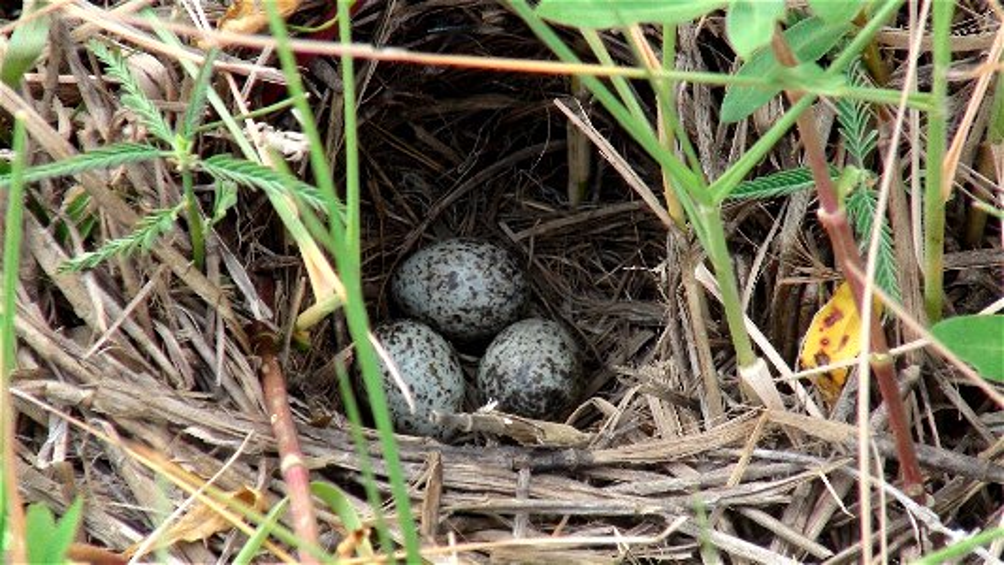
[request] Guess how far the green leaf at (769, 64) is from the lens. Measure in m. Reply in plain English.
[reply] From where the picture was taken, the green leaf at (769, 64) is about 0.245 m away.
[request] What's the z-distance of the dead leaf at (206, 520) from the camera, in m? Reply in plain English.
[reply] Relative to the camera, the dead leaf at (206, 520) sits at a depth of 0.260 m.
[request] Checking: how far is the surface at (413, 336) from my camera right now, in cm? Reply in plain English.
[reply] From where the picture was taken, the surface at (413, 336) is about 34.6 cm away.
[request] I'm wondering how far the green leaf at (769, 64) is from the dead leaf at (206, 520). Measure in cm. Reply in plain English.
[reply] A straight line from the dead leaf at (206, 520) to the green leaf at (769, 64) would be 9.1 cm long.
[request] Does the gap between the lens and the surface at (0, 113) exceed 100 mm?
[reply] Yes
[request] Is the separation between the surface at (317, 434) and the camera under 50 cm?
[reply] Yes
